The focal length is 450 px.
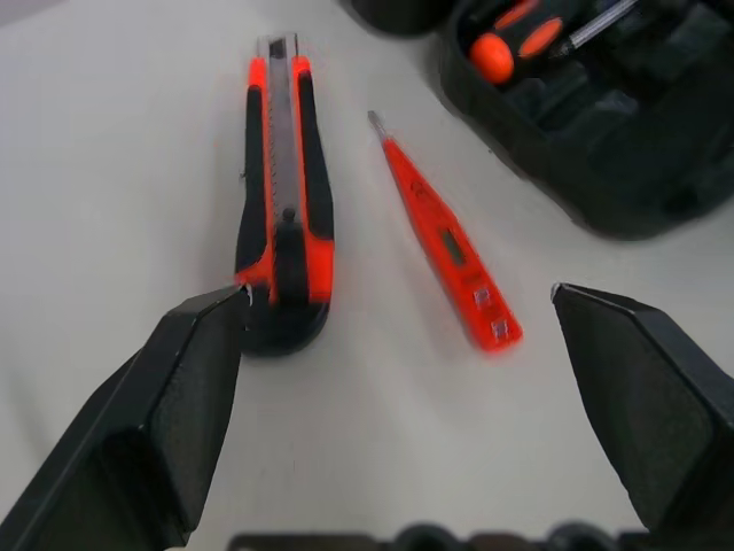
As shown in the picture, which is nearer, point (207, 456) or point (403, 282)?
point (207, 456)

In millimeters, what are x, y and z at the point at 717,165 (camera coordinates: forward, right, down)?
(197, 155, -50)

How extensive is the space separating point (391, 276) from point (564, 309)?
0.089 metres

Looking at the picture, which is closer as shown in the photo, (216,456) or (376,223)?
(216,456)

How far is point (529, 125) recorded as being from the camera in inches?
7.39

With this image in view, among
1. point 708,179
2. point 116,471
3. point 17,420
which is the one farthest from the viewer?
point 708,179

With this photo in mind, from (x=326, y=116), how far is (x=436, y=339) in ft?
0.368

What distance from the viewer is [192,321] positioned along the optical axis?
73mm

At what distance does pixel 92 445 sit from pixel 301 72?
188 millimetres

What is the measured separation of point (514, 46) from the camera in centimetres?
20.5

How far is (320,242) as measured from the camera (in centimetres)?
17.4

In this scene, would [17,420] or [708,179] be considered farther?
[708,179]

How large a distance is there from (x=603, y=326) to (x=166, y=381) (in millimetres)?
75

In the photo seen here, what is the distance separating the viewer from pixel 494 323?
0.572 feet

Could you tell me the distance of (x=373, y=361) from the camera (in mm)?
168

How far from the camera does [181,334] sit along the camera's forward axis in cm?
7.1

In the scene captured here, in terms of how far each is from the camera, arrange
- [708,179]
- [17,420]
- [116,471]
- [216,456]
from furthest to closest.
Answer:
[708,179]
[17,420]
[216,456]
[116,471]

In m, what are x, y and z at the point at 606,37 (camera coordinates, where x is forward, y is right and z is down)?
(0.223, 0.119, -0.121)

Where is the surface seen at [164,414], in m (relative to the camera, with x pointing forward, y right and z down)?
(0.061, -0.028, 0.019)

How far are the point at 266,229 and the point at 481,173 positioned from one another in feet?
0.326

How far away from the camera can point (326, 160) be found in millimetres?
198

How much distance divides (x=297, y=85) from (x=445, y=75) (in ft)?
0.228

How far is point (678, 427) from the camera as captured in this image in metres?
0.063
